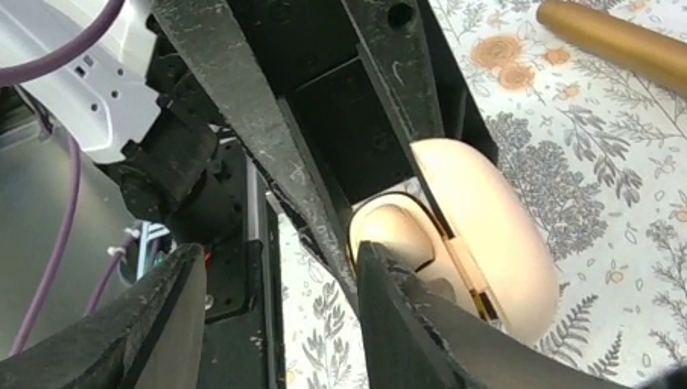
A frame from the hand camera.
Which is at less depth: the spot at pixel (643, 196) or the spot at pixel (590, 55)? spot at pixel (643, 196)
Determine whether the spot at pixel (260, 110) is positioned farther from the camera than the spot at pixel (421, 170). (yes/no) Yes.
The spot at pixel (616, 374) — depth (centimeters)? 41.8
